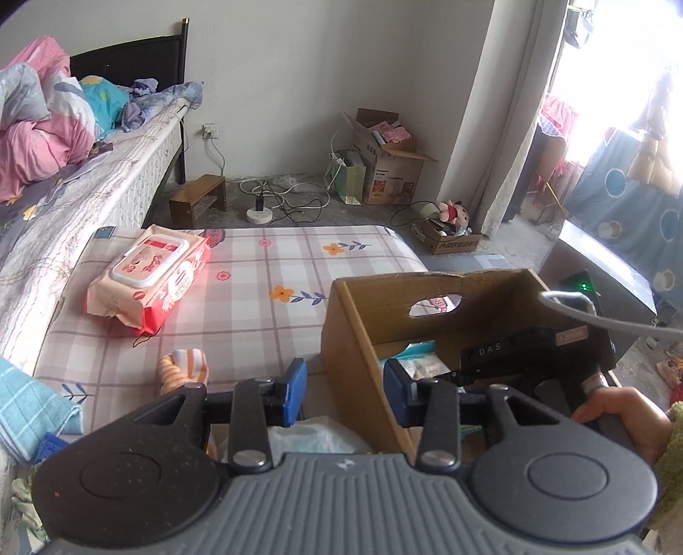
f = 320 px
Of the spot at (280, 219) and the spot at (243, 288), the shallower in depth is the spot at (243, 288).
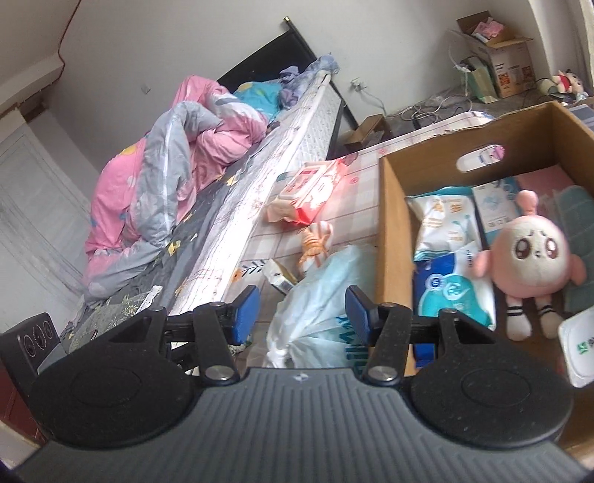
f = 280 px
Of the spot at (423, 11) and the spot at (264, 53), the shallower in depth is the spot at (423, 11).
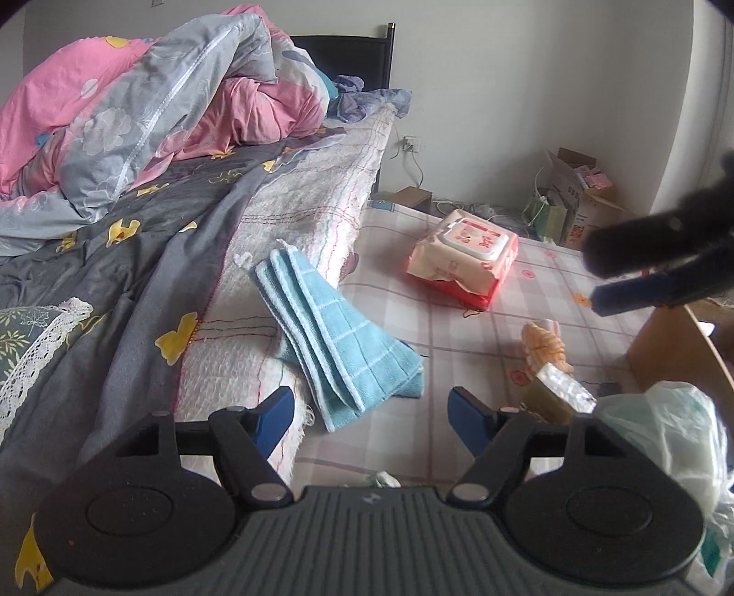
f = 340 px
Of the spot at (326, 582) and the spot at (322, 313), the shallower in depth is the spot at (326, 582).
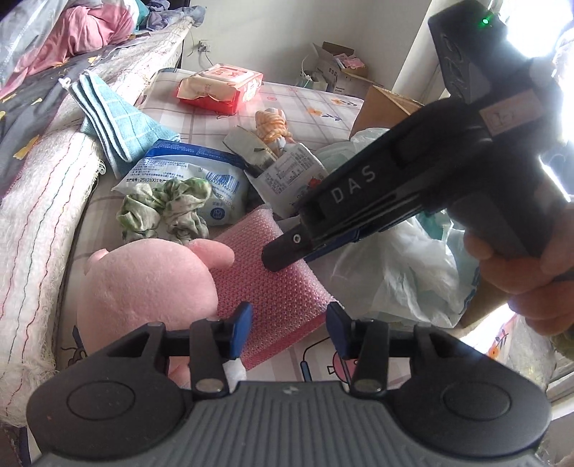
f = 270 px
Of the spot at (405, 341) and the spot at (405, 60), the shallower in depth is the spot at (405, 341).
